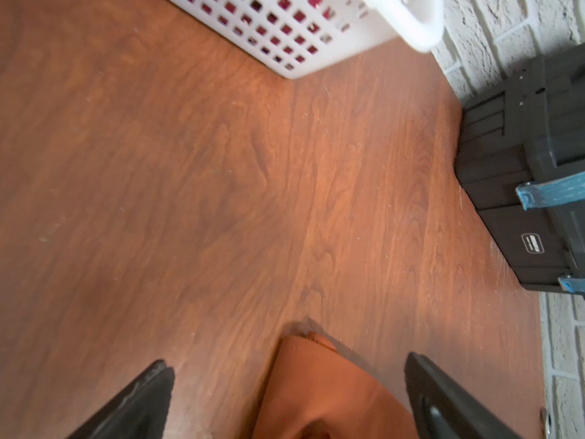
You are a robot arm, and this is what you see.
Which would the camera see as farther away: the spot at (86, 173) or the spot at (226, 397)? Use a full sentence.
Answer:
Of the spot at (86, 173) and the spot at (226, 397), the more remote from the camera is the spot at (226, 397).
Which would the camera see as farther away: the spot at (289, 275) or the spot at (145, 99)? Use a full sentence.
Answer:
Of the spot at (289, 275) and the spot at (145, 99), the more remote from the camera is the spot at (289, 275).
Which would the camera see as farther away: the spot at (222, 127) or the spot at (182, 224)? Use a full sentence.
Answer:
Of the spot at (222, 127) and the spot at (182, 224), the more remote from the camera is the spot at (222, 127).
